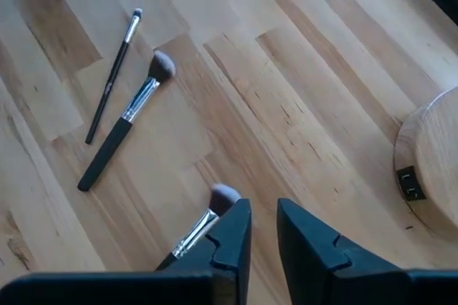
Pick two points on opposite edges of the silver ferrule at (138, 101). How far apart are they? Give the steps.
Physical size ≈ 4.4 cm
Endpoints: (126, 119), (154, 79)
Apparent size = sqrt((154 - 126)^2 + (119 - 79)^2) = 49 px
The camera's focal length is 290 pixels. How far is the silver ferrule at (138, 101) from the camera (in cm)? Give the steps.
Depth = focal length * physical size / apparent size = 290 * 4.4 / 49 = 26.0 cm
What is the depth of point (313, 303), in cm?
6.9
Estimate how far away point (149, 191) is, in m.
0.245
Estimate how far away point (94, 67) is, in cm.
27.0
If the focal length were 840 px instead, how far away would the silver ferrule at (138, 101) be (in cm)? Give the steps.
Depth = focal length * physical size / apparent size = 840 * 4.4 / 49 = 75.4 cm
